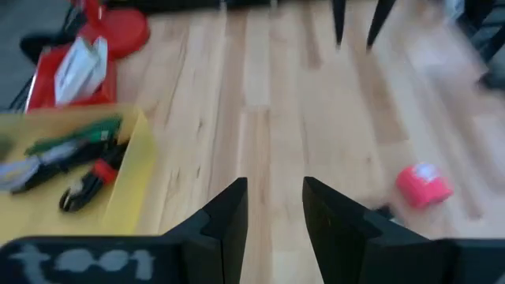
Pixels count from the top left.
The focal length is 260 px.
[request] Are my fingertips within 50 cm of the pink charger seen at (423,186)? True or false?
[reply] true
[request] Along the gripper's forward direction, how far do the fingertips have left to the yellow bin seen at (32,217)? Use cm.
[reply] roughly 17.2 cm
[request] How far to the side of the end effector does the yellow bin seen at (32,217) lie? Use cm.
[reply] left 29.1 cm
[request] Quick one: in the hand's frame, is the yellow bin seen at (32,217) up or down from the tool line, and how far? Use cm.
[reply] down 14.1 cm
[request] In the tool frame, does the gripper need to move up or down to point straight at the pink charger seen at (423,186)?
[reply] down
